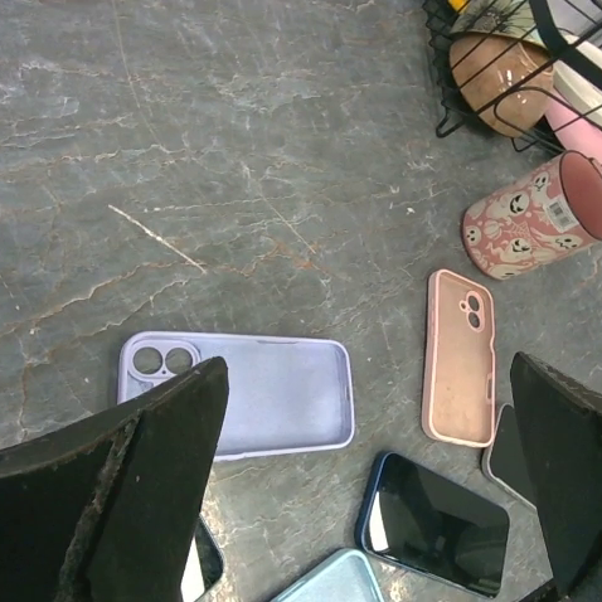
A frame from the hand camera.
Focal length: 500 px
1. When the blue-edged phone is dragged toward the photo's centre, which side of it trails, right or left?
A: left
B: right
B
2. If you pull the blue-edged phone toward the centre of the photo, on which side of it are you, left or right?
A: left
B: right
A
